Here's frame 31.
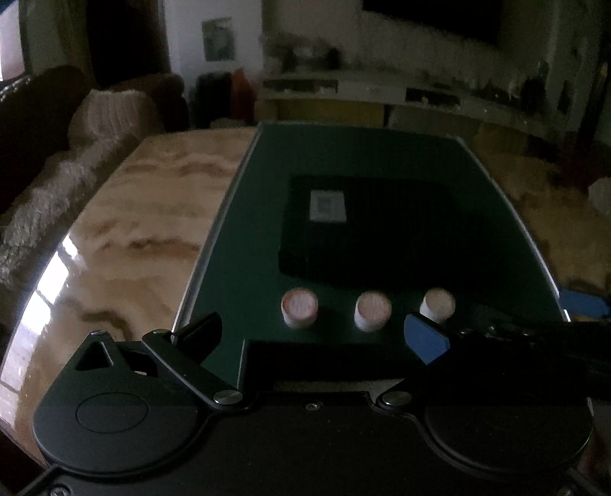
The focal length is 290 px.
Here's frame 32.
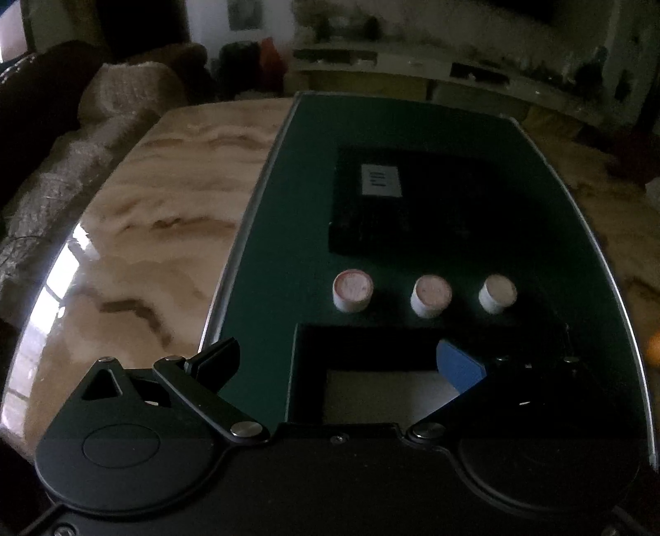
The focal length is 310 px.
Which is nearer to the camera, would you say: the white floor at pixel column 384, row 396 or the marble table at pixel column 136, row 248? the white floor
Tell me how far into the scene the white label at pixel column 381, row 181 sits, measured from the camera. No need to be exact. 37cm
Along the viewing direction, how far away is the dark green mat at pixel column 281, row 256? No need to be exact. 36cm
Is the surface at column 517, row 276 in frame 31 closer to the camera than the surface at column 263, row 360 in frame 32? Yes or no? no
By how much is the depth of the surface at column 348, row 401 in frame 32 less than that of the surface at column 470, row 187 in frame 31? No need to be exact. 27cm
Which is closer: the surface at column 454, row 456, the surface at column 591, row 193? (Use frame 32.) the surface at column 454, row 456
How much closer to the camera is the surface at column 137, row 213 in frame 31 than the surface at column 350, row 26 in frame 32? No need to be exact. 96cm
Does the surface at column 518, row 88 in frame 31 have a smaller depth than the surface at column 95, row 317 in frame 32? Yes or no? no
